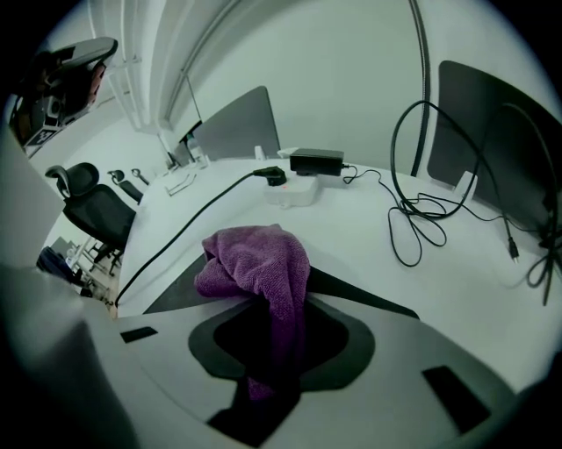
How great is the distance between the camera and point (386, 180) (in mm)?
240

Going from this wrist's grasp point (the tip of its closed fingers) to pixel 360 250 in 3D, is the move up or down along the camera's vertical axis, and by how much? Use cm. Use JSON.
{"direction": "up", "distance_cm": 2.3}

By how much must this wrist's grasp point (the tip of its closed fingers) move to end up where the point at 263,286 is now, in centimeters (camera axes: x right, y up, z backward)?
(-0.8, 0.8, 1.6)

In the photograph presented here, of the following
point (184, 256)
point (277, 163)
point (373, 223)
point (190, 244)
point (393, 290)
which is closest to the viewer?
point (393, 290)

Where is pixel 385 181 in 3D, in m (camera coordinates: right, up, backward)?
(0.218, 0.095, -0.238)

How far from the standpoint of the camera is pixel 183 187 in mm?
519

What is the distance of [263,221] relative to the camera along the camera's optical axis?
0.214m

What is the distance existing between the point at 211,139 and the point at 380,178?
2.877 ft

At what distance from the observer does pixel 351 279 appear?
4.78 inches

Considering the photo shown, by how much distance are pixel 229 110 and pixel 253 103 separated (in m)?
0.161

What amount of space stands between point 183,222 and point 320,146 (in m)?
0.643

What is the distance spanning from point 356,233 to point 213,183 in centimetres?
45.7

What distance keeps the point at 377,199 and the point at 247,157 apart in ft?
1.869

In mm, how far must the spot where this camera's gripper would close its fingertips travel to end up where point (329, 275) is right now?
59

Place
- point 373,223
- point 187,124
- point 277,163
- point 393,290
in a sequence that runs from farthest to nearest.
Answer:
point 187,124 → point 277,163 → point 373,223 → point 393,290

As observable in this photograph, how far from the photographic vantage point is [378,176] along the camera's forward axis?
0.840ft

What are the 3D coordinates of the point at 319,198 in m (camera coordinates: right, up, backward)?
(0.062, 0.047, -0.231)

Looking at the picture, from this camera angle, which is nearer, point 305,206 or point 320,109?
point 305,206

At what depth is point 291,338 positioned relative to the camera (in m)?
0.079

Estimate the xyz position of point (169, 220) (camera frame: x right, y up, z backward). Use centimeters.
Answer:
(-31.9, 1.2, -30.1)

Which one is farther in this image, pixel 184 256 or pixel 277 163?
pixel 277 163

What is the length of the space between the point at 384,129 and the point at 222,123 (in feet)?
2.275

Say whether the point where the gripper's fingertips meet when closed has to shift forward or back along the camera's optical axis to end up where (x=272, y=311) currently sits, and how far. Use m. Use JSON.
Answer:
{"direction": "back", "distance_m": 0.023}

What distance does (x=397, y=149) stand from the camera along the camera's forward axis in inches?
14.67

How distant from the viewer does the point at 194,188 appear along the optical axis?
443 millimetres

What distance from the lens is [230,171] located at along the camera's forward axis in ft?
1.593

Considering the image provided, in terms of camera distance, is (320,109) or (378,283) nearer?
(378,283)
